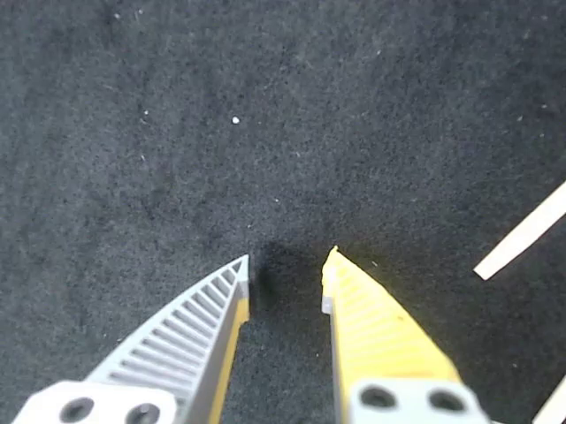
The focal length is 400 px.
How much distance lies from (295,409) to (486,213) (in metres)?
0.086

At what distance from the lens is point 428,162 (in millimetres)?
119

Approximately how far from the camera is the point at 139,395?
0.072 meters

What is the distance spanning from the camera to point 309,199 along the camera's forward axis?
124 millimetres

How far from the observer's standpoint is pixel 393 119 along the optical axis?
119mm

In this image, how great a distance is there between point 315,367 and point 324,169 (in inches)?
2.53

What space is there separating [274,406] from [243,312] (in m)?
0.043

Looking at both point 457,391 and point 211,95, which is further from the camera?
point 211,95

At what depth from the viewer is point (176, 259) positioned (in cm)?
13.2

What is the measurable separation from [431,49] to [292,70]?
0.040 meters

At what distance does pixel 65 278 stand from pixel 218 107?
0.261 feet

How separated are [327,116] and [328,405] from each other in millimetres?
93

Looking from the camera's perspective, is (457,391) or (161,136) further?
(161,136)

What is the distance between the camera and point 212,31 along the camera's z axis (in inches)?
4.83

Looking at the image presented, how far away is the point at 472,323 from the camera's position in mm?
123

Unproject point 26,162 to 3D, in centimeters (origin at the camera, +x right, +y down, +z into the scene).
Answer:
(-8.3, -1.5, 13.6)

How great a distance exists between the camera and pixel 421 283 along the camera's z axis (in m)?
0.123

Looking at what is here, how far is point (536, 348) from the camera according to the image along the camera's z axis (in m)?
0.121

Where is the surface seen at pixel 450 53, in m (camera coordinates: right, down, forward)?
(0.051, -0.044, 0.115)

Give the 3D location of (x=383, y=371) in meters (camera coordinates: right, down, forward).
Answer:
(0.022, 0.033, 0.082)
